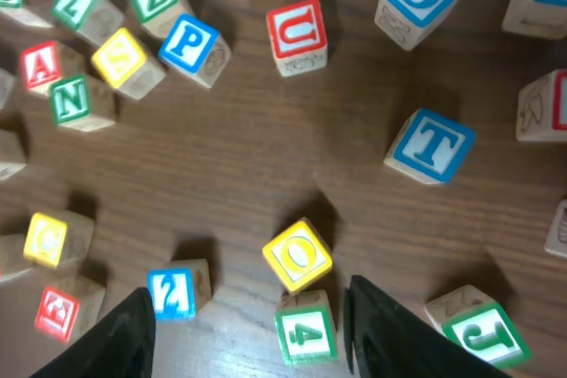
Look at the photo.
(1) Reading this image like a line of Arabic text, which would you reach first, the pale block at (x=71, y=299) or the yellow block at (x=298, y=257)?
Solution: the yellow block
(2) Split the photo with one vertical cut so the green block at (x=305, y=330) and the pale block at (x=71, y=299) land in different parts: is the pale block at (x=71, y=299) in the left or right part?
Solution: left
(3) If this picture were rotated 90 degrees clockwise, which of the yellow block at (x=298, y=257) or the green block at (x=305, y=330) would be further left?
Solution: the green block
